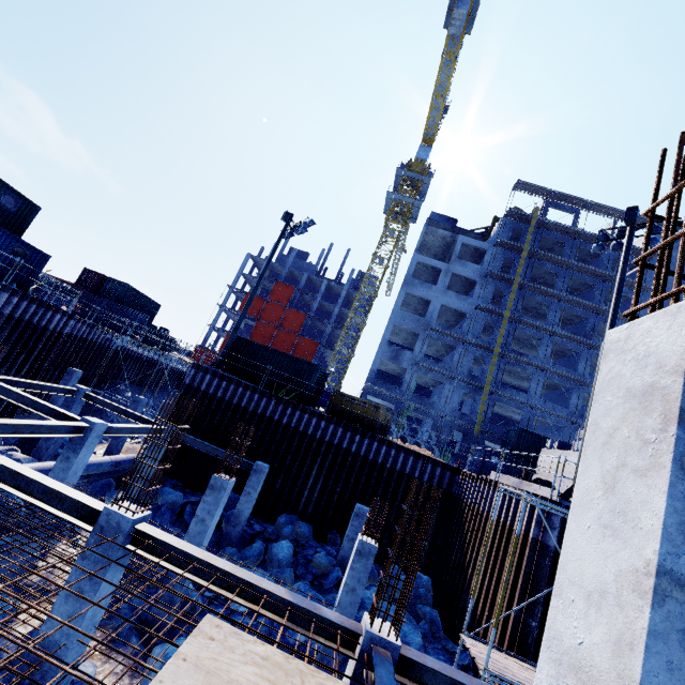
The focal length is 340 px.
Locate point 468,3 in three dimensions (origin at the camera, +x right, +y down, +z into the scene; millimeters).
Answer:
(13552, -36503, 36906)

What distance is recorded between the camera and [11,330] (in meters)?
17.4

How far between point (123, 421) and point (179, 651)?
69.7ft

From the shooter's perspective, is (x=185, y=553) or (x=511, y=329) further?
(x=511, y=329)

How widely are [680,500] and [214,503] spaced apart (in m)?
11.7

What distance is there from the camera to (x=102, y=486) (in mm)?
16641

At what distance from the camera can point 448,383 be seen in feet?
114

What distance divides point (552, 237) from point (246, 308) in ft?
117

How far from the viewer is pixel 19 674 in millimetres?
4832

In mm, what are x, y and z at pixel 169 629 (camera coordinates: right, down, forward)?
(-5185, 8620, 10273)

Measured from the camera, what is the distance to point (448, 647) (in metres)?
11.4

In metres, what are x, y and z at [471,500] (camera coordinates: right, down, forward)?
(5.79, 7.08, 15.37)

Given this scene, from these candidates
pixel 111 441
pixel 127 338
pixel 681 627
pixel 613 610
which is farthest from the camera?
pixel 127 338

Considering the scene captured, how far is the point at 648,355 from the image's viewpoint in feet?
5.98

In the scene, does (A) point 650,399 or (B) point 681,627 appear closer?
(B) point 681,627

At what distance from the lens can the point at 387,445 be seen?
1827 centimetres

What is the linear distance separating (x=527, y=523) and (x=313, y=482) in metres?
10.4

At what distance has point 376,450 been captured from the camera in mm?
18219

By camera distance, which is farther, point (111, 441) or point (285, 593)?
point (111, 441)

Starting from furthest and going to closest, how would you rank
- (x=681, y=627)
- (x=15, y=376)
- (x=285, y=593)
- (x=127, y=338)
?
(x=127, y=338) → (x=15, y=376) → (x=285, y=593) → (x=681, y=627)

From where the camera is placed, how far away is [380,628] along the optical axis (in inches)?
221

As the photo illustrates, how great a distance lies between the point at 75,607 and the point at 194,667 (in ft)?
12.0

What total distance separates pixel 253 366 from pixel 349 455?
7.97 m
